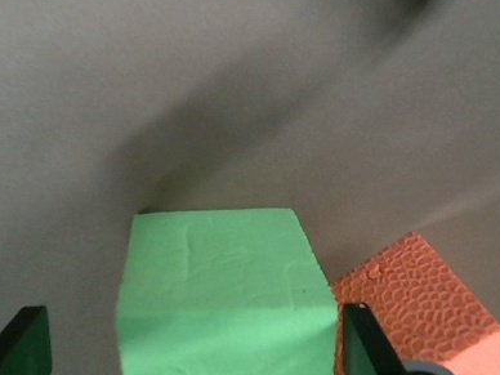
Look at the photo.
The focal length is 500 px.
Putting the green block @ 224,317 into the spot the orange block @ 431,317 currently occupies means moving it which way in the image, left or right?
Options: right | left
right
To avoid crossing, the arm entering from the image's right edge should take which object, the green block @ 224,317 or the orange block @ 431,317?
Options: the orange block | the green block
the orange block
